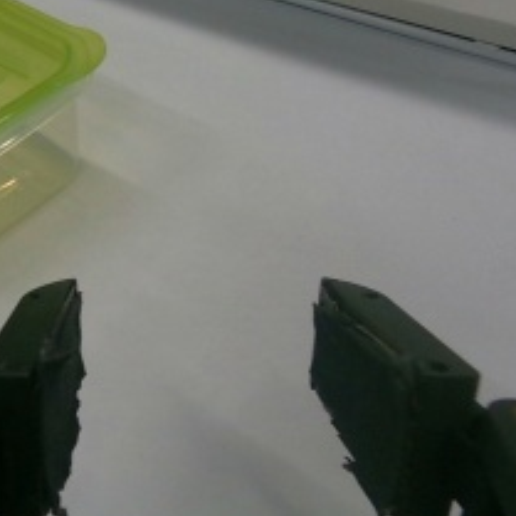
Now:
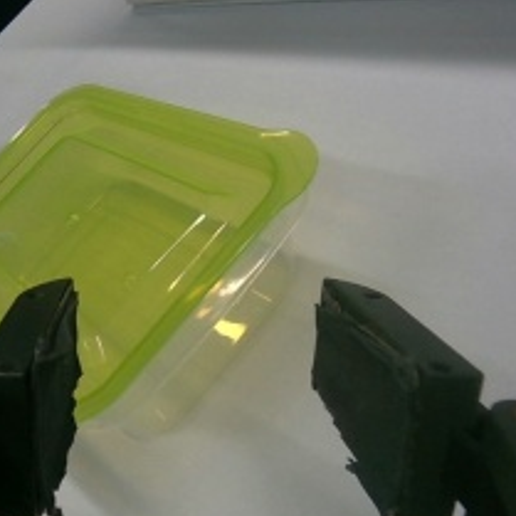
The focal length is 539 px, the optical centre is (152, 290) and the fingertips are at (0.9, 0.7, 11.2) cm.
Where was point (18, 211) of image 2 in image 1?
out of view
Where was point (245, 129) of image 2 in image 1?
[53, 22]
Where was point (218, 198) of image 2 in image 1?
[8, 72]
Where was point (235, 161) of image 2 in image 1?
[34, 47]
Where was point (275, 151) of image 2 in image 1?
[72, 43]
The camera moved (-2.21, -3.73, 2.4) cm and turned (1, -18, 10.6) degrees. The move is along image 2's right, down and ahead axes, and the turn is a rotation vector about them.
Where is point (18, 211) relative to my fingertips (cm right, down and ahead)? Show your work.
Match in image 1: out of view, so can't triangulate
Estimated depth ~ 22.5 cm
Right of the camera = (x - centre x) * depth / focal length = (18 - 152) * 22.5 / 539 = -5.6 cm
Down from the camera = (y - centre y) * depth / focal length = (211 - 290) * 22.5 / 539 = -3.3 cm
From the fingertips = (right, down, depth) - fingertips = (-5.6, -3.3, 22.5) - (0.9, 0.7, 11.2) = (-6.5, -4.0, 11.3) cm
Between the fingers? no
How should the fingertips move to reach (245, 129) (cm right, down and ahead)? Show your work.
Match in image 1: (53, 22)
Lens distortion: small
Without the rotation = (53, 22) rotated by (-1, 18, -10.6) degrees = (177, 46)
Shift in y = 46 - 129 = -83 px
Pixels from centre = 46 - 290 = -244 px
Depth = (focal length * move down - pixels from centre * move ahead) / shift = (539 * (-3.73) - (-244) * 2.4) / (-83) = (-2010.47 - (-585.6)) / (-83) = -1424.87 / (-83) = 17.2 cm
Right of the camera = (x - centre x) * depth / focal length = (245 - 152) * 17.2 / 539 = 3.0 cm
Down from the camera = (y - centre y) * depth / focal length = (129 - 290) * 17.2 / 539 = -5.1 cm
From the fingertips = (right, down, depth) - fingertips = (3.0, -5.1, 17.2) - (0.9, 0.7, 11.2) = (2.1, -5.8, 6.0) cm
Between the fingers? no
